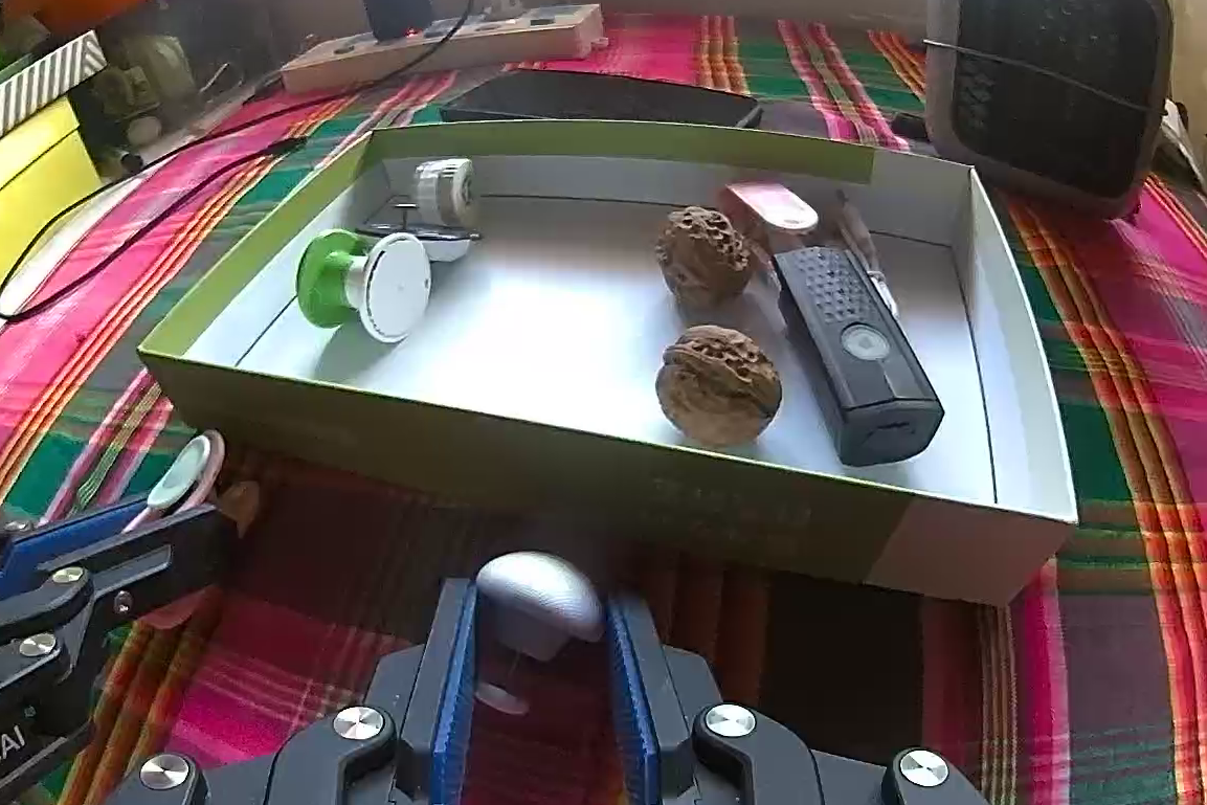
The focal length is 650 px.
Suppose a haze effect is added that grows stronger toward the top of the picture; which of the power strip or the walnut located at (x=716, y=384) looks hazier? The power strip.
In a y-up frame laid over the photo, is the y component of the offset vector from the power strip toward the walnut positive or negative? Negative.
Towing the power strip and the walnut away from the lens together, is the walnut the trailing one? Yes.
